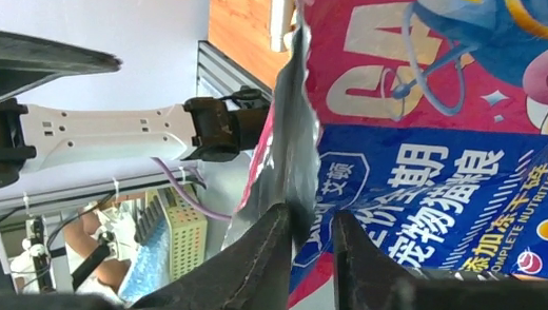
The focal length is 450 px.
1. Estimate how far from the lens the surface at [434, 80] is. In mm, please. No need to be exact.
142 mm
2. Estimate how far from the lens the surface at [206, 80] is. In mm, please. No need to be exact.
921 mm
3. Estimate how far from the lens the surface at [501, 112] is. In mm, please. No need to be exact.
155 mm
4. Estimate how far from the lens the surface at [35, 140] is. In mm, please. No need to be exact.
493 mm
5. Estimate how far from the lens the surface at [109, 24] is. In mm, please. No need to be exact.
831 mm
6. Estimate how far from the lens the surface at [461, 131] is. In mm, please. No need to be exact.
158 mm
